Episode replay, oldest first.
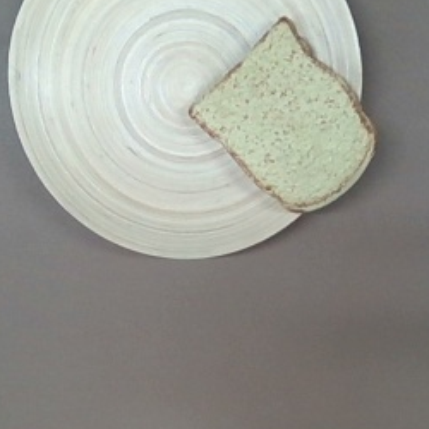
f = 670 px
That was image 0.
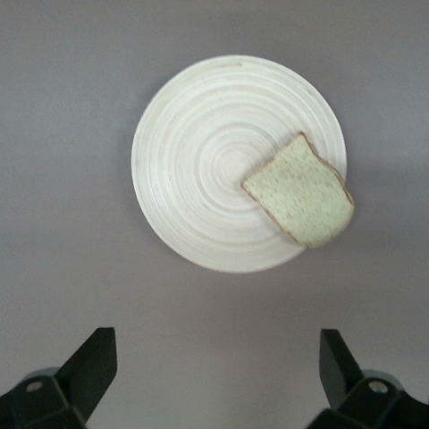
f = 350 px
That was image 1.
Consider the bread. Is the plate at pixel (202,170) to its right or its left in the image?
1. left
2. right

1. left

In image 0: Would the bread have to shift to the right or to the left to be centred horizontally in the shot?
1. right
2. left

2. left

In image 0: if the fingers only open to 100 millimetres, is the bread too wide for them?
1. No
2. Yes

2. Yes

